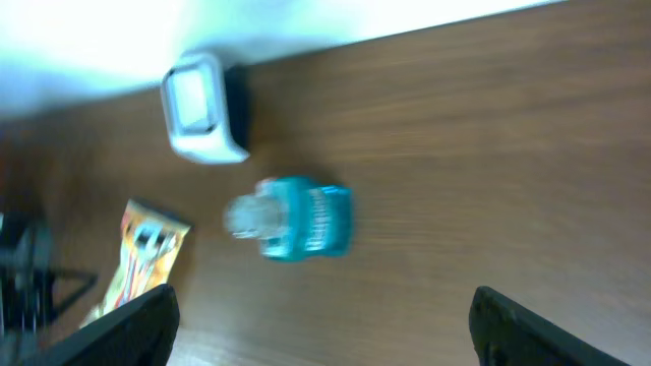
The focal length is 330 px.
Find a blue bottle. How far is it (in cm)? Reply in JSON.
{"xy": [295, 215], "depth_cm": 27.6}
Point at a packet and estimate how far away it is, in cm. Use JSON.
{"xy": [155, 233], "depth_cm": 47.4}
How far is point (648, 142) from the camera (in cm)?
28.1
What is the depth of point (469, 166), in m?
0.34
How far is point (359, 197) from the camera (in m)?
0.38
